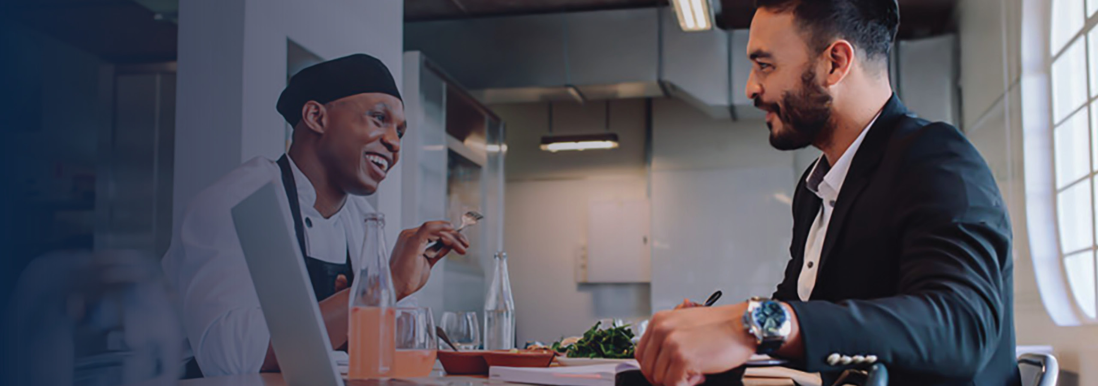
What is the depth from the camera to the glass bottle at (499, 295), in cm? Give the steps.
Edges: (499, 252), (499, 350)
True span across the line of sight ≈ 23.7 cm
Span in the image = 350 - 252 = 98 px
Focal length ≈ 930 px
Distance = focal length × true span / span in the image = 930 × 23.7 / 98 = 224.9 cm
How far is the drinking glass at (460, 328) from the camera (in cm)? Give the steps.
Edges: (439, 326), (479, 326)
True span across the line of sight ≈ 9.4 cm
Span in the image = 479 - 439 = 40 px
Distance = focal length × true span / span in the image = 930 × 9.4 / 40 = 218.6 cm
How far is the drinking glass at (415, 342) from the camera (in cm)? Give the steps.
Edges: (418, 306), (414, 377)
True span across the line of sight ≈ 11.0 cm
Span in the image = √((418 - 414)² + (377 - 306)²) = 71 px
Distance = focal length × true span / span in the image = 930 × 11.0 / 71 = 144.1 cm
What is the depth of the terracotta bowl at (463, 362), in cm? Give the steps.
Edges: (440, 362), (487, 363)
True span across the line of sight ≈ 7.8 cm
Span in the image = √((487 - 440)² + (363 - 362)²) = 47 px
Distance = focal length × true span / span in the image = 930 × 7.8 / 47 = 154.3 cm
